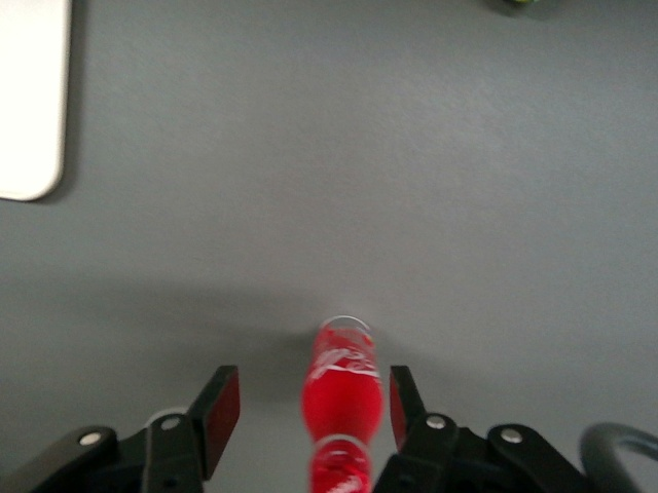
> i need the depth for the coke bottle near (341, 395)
Approx. 21.4 cm.
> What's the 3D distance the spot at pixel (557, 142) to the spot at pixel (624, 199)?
Approx. 7.8 cm.
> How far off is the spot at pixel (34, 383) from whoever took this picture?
Approx. 36.6 cm.
